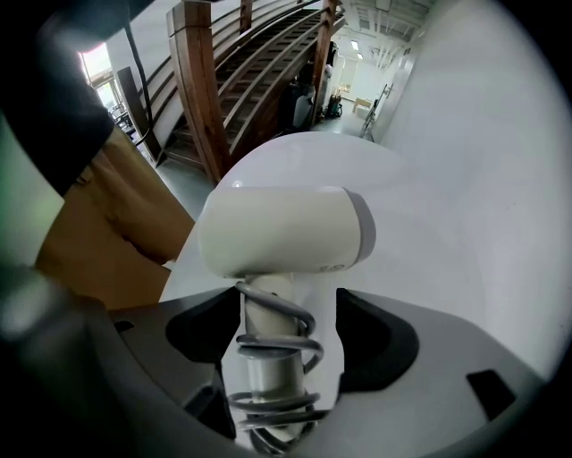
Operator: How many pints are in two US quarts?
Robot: Four pints
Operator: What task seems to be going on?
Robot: Picking up a hair dryer
Operator: How far is the surface at column 232, row 241 to the hair dryer at column 277, row 233? Roughly is fine. Reply in plain English.
Robot: The distance separating the surface at column 232, row 241 and the hair dryer at column 277, row 233 is roughly 3 cm.
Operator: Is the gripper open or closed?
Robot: Open
Operator: Please report the distance between the lens and the surface at column 341, row 222. Roughly is fine. Reply in plain English.
Robot: The z-distance from the camera to the surface at column 341, row 222 is 8 cm.
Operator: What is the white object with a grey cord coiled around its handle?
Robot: It looks like a hair dryer.
Operator: What is the distance between the camera and the hair dryer at column 277, row 233? Roughly is fine. Reply in plain English.
Robot: Along the camera's viewing axis, the hair dryer at column 277, row 233 is 8 cm out.
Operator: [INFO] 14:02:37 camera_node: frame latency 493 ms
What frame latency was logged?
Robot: The logged frame latency was 493 ms.
